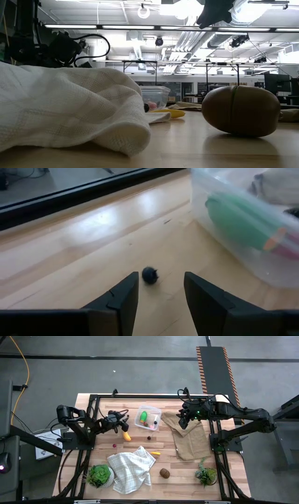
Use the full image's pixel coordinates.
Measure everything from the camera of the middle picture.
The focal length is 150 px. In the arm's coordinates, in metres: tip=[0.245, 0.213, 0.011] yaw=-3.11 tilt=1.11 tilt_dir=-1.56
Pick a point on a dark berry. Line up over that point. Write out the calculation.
Dark berry: at (149, 275)
Spot straight below the gripper: (160, 299)
Offset right in the picture ≈ -0.010 m
Offset up in the picture ≈ 0.019 m
Picture right, in the arm's axes = (cos(yaw), sin(yaw)) = (cos(-3.11), sin(-3.11)) = (-1.000, -0.032)
Picture up, in the arm's axes = (-sin(yaw), cos(yaw)) = (0.032, -1.000)
Move = offset right × picture right + offset up × picture up = -0.010 × (-1.000, -0.032) + 0.019 × (0.032, -1.000) = (0.011, -0.019) m
New position = tip + move = (0.245, 0.213) + (0.011, -0.019) = (0.256, 0.194) m
Length of the move = √(0.011² + (-0.019)²) = 0.022 m
Lined up to begin with (within 0.02 m)? 0.022 ≥ 0.02, so no
